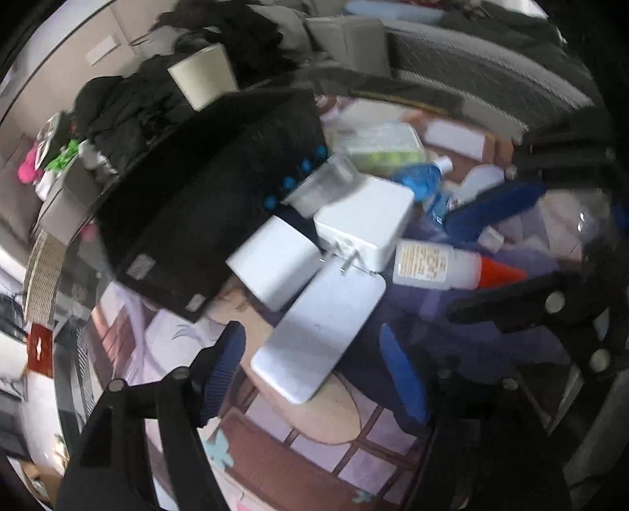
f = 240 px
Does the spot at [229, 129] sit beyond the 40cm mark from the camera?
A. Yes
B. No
B
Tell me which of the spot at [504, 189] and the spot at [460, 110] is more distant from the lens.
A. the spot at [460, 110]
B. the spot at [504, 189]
A
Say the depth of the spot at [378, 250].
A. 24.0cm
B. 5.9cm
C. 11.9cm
C
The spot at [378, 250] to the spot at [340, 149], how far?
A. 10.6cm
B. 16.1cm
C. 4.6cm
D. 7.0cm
A
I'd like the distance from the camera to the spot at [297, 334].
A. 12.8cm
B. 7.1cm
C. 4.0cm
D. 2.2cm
A
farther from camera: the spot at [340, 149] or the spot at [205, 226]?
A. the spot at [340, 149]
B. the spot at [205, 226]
A
